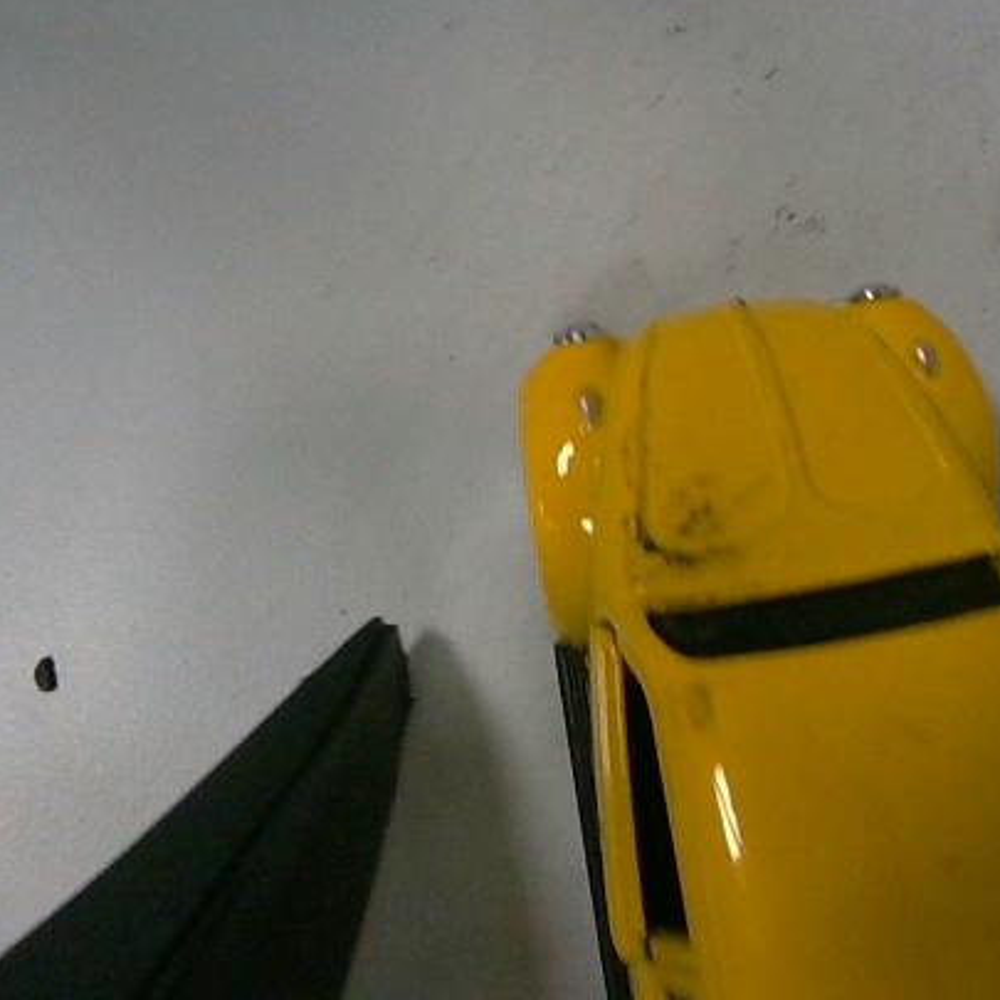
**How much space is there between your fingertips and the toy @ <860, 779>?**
Approx. 3.0 centimetres.

